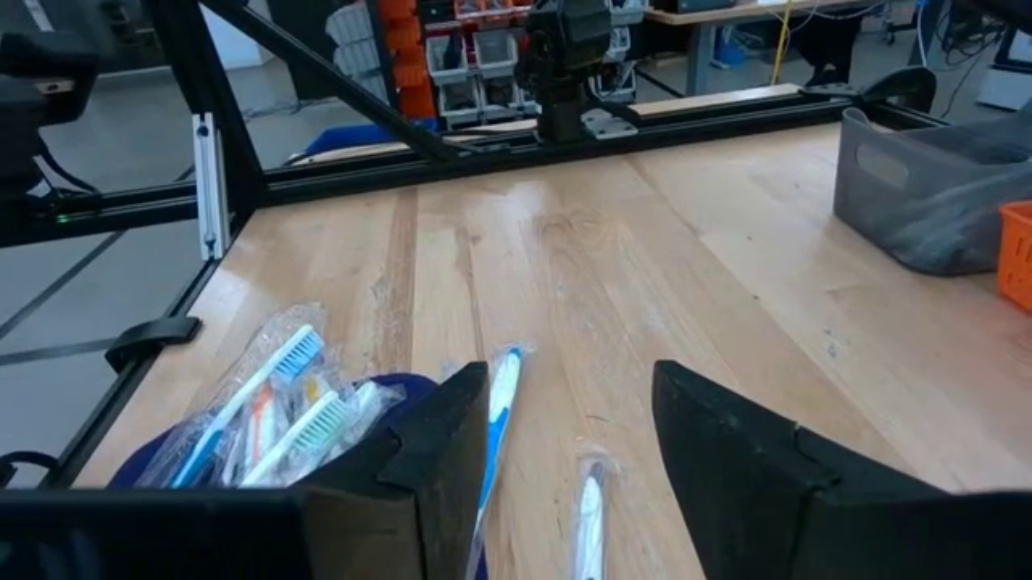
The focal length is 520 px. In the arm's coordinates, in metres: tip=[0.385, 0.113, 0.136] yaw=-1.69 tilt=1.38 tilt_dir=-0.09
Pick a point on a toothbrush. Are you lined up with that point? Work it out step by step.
Toothbrush: pixel (292, 356)
Spot straight below the gripper: below the image
Error right in the image ≈ -0.139 m
Error up in the image ≈ 0.125 m
Image right, in the arm's axes = (cos(yaw), sin(yaw)) = (cos(-1.69), sin(-1.69)) = (-0.119, -0.993)
Image up, in the arm's axes = (-sin(yaw), cos(yaw)) = (0.993, -0.119)
Move = error right × image right + error up × image up = -0.139 × (-0.119, -0.993) + 0.125 × (0.993, -0.119) = (0.141, 0.123) m
New position = tip + move = (0.385, 0.113) + (0.141, 0.123) = (0.526, 0.236) m
Length of the move = √(0.141² + 0.123²) = 0.187 m
Lined up (within 0.02 m)? 0.187 ≥ 0.02, so no
